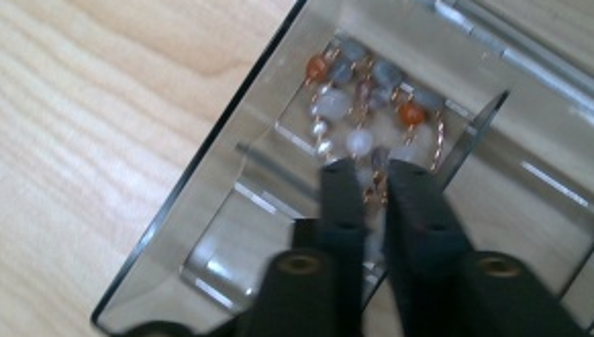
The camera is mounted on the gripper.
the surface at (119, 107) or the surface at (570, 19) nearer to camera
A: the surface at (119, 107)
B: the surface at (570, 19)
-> B
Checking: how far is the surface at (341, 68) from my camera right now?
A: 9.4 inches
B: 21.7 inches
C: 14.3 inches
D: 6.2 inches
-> D
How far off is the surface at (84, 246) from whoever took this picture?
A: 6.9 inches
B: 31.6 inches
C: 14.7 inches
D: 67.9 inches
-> A
